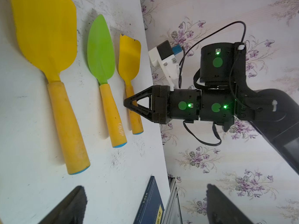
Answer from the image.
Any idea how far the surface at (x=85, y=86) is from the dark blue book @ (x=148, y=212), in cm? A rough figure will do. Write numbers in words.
Thirty-two centimetres.
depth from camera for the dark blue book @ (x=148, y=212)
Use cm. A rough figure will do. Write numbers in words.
Thirty-seven centimetres.
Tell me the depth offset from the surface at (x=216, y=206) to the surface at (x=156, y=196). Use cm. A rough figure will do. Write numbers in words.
Thirty-four centimetres.
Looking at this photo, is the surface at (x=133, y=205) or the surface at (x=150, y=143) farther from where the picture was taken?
The surface at (x=150, y=143).
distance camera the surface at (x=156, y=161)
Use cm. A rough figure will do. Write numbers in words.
Forty-seven centimetres.
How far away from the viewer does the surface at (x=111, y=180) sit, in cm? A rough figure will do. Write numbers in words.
Twenty-six centimetres.
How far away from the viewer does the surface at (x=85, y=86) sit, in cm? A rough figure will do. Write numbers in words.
Twenty-three centimetres.
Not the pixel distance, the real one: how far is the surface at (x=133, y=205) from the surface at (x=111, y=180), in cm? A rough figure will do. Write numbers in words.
Eleven centimetres.
